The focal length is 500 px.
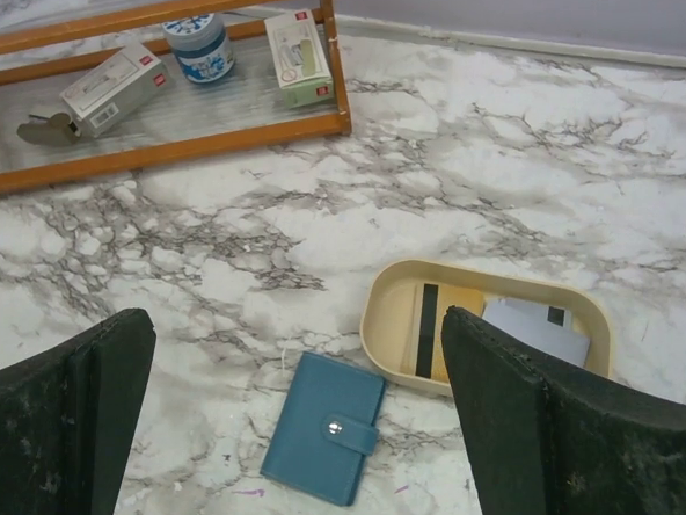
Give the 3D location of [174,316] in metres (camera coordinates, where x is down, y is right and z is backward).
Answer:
(0.056, -0.162, -0.472)

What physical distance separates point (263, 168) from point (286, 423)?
0.879 ft

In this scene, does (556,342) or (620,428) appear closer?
(620,428)

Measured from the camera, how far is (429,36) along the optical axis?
601 mm

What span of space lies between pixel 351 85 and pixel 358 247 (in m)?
0.208

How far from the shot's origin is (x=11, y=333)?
0.477m

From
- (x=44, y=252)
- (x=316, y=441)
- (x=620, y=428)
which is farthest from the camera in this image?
(x=44, y=252)

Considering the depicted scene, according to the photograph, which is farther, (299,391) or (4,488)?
(299,391)

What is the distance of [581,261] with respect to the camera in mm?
466

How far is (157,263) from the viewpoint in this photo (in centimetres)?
49.7

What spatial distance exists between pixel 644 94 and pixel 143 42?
1.907ft

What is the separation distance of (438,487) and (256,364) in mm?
180

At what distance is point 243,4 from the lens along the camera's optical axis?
1.399ft

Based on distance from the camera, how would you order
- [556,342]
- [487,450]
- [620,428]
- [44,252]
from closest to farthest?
[620,428] < [487,450] < [556,342] < [44,252]

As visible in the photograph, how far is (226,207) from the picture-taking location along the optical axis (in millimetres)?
520

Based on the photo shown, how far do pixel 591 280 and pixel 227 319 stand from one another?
1.083 ft

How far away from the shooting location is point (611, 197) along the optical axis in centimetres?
49.1

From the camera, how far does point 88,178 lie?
0.552 m

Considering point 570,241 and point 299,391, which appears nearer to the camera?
point 299,391

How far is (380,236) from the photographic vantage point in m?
0.492

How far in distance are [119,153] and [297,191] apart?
0.201 metres

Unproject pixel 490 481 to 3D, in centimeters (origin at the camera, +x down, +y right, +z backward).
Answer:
(4.9, 3.2, -11.1)

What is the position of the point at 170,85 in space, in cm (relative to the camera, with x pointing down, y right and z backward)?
(-20.7, -20.7, -59.0)
